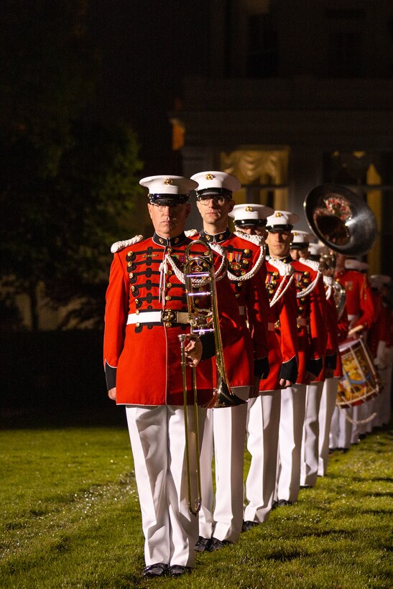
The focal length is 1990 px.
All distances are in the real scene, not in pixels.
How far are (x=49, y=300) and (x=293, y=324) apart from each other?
33.8 m

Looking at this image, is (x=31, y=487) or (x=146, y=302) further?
(x=31, y=487)

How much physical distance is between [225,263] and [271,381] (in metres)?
2.99

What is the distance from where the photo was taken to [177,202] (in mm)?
11617

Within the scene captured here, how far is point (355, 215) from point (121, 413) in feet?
34.3

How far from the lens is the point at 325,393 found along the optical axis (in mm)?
20153

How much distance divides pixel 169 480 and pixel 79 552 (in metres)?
1.76

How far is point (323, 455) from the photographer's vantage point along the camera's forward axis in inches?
769

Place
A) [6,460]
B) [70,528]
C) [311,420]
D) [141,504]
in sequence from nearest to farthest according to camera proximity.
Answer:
[141,504] → [70,528] → [311,420] → [6,460]

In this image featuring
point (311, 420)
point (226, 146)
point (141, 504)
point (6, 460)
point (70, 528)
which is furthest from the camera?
point (226, 146)

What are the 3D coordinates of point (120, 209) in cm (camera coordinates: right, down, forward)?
(-231, -259, 6058)

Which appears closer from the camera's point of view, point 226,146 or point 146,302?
point 146,302

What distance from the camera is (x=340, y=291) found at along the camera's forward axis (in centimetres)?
2079

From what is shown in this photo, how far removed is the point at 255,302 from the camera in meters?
13.2

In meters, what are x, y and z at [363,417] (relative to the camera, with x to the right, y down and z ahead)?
(2.22, 1.63, 26.44)

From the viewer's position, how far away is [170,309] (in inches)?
455

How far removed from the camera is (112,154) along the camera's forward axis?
56.9 m

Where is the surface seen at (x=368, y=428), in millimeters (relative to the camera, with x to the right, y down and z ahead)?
(2324, 1814, 26977)

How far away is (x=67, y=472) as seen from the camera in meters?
20.5

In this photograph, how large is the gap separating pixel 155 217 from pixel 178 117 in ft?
107

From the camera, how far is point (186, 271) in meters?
11.4

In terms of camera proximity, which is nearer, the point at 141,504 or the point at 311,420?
the point at 141,504

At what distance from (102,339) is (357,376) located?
18.0m
